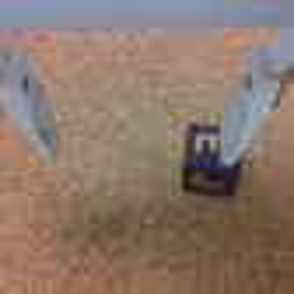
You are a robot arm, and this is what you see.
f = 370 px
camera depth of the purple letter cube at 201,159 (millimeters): 229
